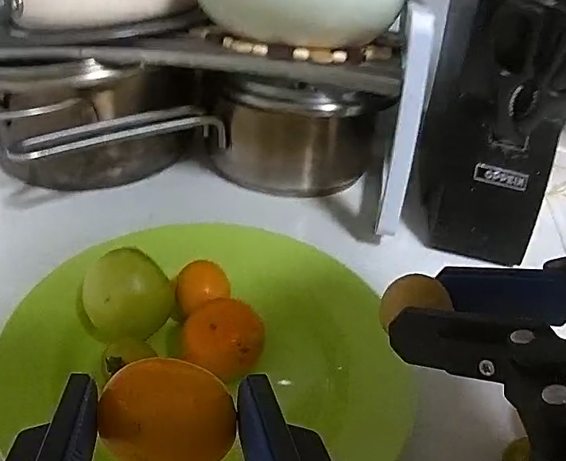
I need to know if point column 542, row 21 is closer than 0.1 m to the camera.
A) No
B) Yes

A)

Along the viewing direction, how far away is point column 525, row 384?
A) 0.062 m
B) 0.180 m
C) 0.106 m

C)

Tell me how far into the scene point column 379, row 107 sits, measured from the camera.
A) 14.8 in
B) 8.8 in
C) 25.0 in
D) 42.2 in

A)

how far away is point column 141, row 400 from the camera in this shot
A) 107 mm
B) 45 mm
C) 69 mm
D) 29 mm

A)

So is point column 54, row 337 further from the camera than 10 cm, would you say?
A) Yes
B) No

A)

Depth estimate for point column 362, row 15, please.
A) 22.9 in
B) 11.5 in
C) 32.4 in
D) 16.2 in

B)

